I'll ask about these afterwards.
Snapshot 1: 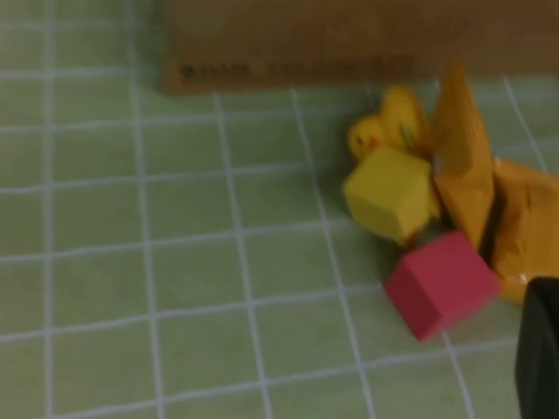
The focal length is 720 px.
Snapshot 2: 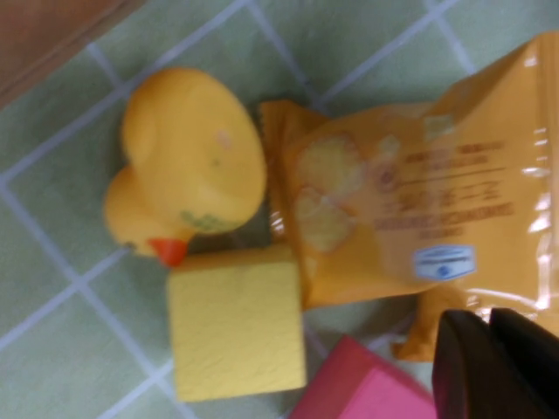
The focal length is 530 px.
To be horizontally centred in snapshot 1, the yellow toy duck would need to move left.
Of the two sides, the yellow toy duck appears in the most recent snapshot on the left.
